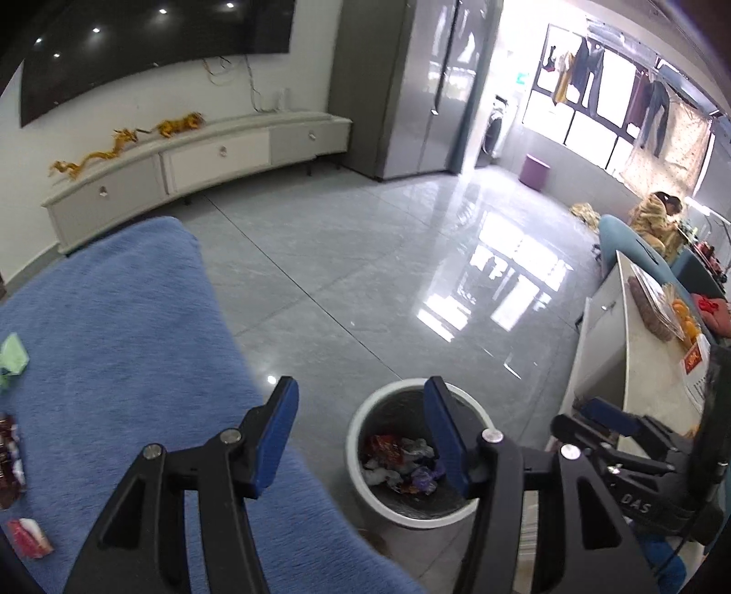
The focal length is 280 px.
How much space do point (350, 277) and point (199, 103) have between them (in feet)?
4.340

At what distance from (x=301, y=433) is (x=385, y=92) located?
1762 mm

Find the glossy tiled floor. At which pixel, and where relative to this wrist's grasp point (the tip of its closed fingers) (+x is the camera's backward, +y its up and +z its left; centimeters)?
(366, 283), offset (-89.7, 12.7, -1.5)

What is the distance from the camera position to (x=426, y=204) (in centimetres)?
162.7

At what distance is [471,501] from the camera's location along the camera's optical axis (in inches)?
12.55

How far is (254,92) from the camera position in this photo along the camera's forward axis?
4.047 feet

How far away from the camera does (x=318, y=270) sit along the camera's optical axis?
3.400 ft

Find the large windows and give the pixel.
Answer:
(607, 115)

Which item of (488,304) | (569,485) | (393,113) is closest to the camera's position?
(569,485)

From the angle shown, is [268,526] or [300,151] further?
[300,151]

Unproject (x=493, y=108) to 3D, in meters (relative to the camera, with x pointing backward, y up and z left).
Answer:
(-2.061, 2.003, -1.314)

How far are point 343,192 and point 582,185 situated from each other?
3.035 meters

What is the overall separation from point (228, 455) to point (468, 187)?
8.056 feet

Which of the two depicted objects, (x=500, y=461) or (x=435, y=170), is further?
(x=435, y=170)

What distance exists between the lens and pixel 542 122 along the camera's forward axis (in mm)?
2434

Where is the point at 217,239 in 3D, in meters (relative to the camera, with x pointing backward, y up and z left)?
(-1.089, 0.302, 0.633)

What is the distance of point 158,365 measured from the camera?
0.187 meters

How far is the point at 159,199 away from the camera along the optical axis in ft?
3.402

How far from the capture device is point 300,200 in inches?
55.66
